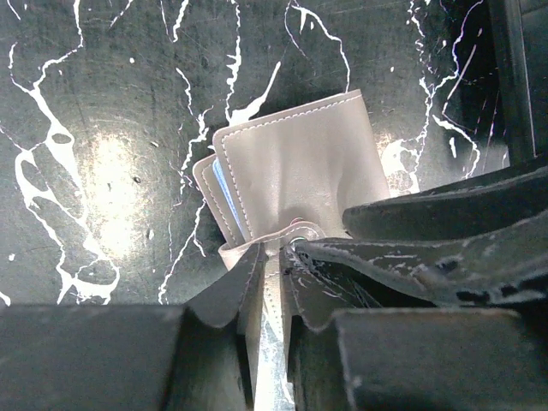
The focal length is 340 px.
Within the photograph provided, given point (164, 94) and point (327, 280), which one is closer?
point (327, 280)

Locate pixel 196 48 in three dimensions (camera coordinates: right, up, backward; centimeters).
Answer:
(-3.3, 6.8, -14.0)

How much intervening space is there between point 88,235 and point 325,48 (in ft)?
0.449

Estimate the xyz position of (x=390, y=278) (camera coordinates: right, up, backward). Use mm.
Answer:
(26, -16, -75)

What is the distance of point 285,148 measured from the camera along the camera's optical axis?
5.62 inches

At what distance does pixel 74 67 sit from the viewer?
133mm

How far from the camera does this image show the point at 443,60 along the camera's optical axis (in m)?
0.164

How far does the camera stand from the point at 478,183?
0.324 ft

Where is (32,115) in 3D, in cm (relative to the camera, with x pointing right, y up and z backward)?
(-9.8, 3.8, -13.4)

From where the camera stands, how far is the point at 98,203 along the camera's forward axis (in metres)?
0.147

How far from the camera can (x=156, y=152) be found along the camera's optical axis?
147 mm

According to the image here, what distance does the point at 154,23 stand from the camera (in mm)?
135

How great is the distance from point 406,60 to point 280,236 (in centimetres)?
10.5

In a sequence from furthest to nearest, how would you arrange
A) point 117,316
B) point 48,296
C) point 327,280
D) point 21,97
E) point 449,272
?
point 48,296 → point 21,97 → point 327,280 → point 449,272 → point 117,316

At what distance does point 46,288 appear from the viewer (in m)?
0.151

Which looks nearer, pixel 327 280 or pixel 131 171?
pixel 327 280

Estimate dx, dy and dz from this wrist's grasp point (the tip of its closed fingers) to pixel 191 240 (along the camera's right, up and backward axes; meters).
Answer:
(-0.038, 0.004, -0.011)

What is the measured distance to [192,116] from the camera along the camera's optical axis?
147 mm

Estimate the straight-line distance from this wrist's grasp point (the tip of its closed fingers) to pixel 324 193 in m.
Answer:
0.035

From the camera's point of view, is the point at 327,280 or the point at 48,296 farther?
the point at 48,296

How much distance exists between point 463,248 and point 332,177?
8.8 cm

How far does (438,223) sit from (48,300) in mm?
169

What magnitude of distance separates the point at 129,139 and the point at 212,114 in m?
0.037

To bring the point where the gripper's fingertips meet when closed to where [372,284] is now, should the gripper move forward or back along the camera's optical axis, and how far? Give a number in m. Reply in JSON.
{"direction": "back", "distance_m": 0.060}

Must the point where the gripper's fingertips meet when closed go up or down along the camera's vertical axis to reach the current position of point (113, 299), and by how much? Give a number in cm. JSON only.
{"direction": "down", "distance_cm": 2.4}

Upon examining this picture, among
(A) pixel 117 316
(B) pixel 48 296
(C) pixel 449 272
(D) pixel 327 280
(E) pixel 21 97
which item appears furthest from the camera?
(B) pixel 48 296

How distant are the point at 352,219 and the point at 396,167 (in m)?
0.049
